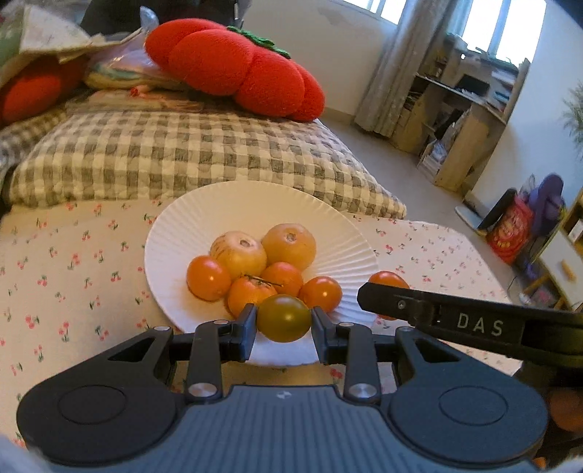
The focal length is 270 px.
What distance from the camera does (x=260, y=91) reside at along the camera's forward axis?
14.38 inches

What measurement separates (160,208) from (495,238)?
1.677 m

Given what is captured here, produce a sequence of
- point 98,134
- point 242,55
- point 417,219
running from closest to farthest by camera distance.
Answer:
point 98,134, point 242,55, point 417,219

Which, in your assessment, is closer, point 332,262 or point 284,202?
point 332,262

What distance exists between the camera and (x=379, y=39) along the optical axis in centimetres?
169.7

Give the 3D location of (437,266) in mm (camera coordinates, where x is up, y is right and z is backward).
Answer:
(-26, 238, -367)

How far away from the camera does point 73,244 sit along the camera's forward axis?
0.226 m

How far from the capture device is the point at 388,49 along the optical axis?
1.676 m

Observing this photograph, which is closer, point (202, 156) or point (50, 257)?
point (50, 257)

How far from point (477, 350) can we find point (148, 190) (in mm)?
457

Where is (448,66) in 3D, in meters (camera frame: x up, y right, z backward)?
(1.655, 1.501, -1.682)

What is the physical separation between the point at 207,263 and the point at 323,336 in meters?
0.116

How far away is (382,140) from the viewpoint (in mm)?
2150

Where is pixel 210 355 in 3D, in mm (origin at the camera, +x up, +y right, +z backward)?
(-33, -22, -78)

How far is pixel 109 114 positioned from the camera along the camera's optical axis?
313 millimetres

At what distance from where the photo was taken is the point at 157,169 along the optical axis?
0.289m

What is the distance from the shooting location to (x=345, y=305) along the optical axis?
22.9 cm

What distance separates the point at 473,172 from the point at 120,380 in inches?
91.03

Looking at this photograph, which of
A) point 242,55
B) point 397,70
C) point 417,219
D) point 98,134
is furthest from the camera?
point 397,70

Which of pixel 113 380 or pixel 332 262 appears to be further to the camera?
pixel 332 262

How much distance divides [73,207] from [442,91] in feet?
8.414

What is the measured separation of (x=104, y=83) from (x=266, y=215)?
44.2 centimetres

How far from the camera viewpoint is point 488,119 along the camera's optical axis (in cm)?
132.6
